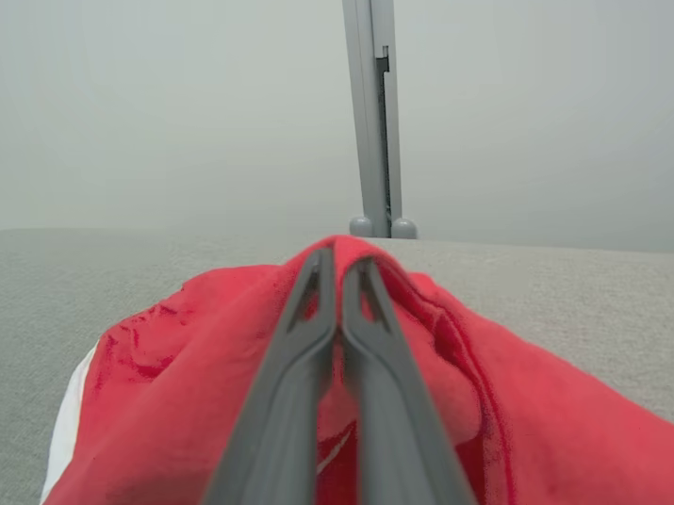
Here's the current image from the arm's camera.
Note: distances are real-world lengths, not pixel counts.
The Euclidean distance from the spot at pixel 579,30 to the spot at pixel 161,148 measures 0.66 m.
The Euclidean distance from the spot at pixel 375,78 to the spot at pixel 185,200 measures 0.42 m.
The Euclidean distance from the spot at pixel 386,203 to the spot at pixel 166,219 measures 0.43 m.
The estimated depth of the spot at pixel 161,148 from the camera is 0.80 m.
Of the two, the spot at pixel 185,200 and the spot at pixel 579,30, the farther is the spot at pixel 185,200.
